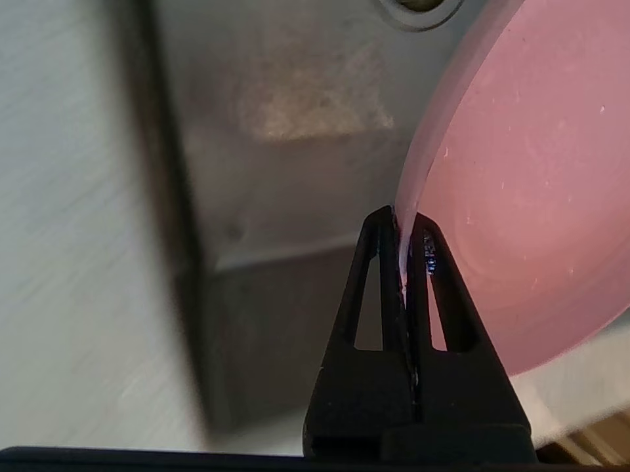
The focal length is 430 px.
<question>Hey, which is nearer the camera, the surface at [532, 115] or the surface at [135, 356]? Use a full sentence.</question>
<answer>The nearer to the camera, of the surface at [532, 115] and the surface at [135, 356], is the surface at [532, 115].</answer>
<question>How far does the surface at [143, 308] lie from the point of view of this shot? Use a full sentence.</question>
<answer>The distance between the lens and the surface at [143, 308] is 19.0 cm.</answer>
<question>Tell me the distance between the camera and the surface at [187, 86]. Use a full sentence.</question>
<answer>Looking through the camera, the surface at [187, 86] is about 35.2 cm away.</answer>
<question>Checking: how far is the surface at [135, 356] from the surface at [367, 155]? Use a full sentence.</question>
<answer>The estimated distance from the surface at [367, 155] to the surface at [135, 356] is 31.0 cm.</answer>
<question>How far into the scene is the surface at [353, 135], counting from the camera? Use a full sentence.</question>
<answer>Judging by eye, the surface at [353, 135] is 42.6 cm from the camera.</answer>
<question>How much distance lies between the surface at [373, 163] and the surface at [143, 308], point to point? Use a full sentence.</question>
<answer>Measured in 3D, the distance from the surface at [373, 163] to the surface at [143, 308] is 30.8 cm.</answer>
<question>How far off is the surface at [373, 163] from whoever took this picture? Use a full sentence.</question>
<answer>The distance from the camera to the surface at [373, 163] is 44.5 cm.</answer>
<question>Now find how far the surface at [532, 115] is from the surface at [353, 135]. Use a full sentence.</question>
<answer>The real-world distance between the surface at [353, 135] and the surface at [532, 115] is approximately 29.1 cm.</answer>
